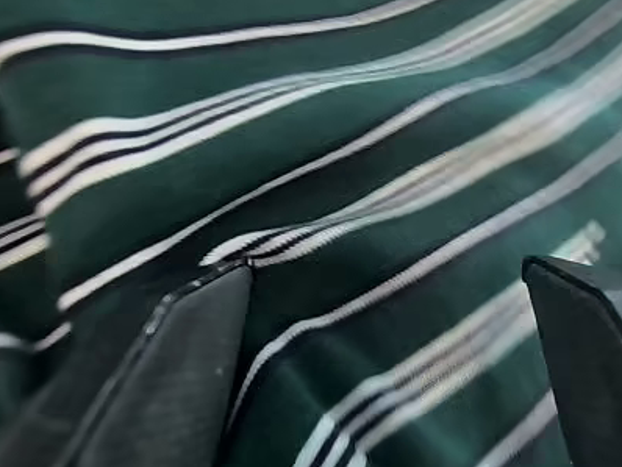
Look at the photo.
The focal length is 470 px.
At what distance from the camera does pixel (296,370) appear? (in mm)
about 93 mm
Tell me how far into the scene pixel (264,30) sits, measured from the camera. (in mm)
about 128 mm
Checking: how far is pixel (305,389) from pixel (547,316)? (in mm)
about 47 mm
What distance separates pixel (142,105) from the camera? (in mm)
about 105 mm
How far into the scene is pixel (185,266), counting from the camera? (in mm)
about 98 mm
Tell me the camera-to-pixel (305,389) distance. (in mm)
about 92 mm
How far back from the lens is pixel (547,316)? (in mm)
about 79 mm
